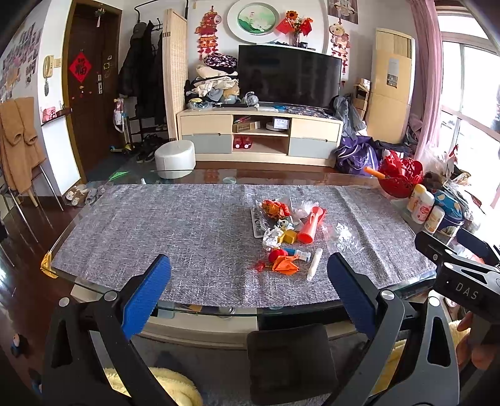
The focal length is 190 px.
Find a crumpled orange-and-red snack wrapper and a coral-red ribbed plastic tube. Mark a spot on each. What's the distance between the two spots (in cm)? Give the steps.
Crumpled orange-and-red snack wrapper: at (275, 208), depth ≈ 44.2 cm
Coral-red ribbed plastic tube: at (310, 225), depth ≈ 40.8 cm
Difference in the image plane ≈ 8.2 cm
Depth difference = 44.2 - 40.8 = 3.4 cm
Distance = √(difference in the image plane² + depth difference²) = √(8.2² + 3.4²) = 8.9 cm
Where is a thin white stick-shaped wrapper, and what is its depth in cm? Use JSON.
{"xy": [314, 264], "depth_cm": 35.0}
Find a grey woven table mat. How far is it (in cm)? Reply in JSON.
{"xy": [156, 225], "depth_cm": 43.9}
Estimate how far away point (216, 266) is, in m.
0.35
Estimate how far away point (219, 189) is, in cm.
58.8
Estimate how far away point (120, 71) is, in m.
1.34
